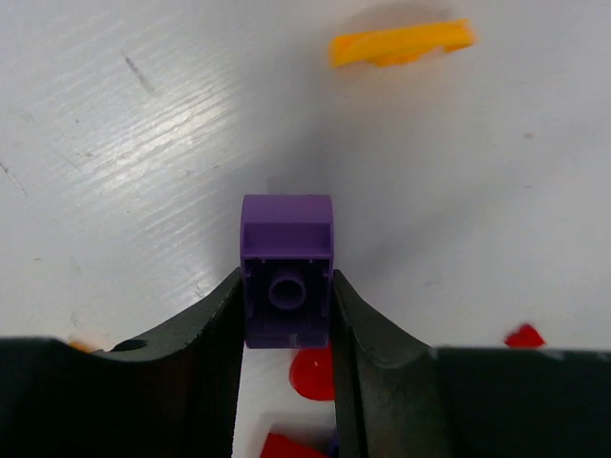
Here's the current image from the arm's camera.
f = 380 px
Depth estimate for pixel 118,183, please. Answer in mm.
154 mm

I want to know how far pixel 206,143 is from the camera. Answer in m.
0.153 m

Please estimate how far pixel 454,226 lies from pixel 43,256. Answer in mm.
185 mm

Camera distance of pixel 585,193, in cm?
18.0 cm

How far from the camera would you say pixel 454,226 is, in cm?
17.7 cm

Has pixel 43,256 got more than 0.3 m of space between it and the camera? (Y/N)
N

